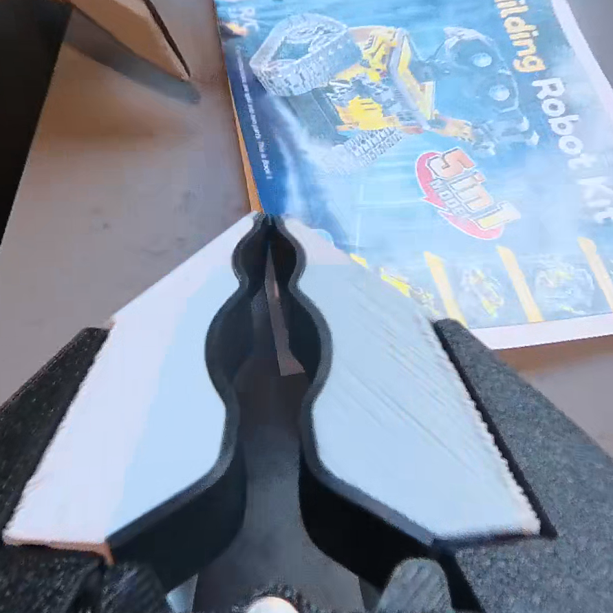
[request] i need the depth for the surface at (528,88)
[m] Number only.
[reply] 0.199
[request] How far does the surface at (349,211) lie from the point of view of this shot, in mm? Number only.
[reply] 184
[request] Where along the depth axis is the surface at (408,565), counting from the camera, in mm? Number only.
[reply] 63
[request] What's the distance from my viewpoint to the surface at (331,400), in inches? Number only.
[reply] 3.3
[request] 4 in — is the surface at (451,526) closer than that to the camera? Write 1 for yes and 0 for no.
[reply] 1
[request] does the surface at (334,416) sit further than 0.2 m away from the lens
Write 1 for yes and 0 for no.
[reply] 0
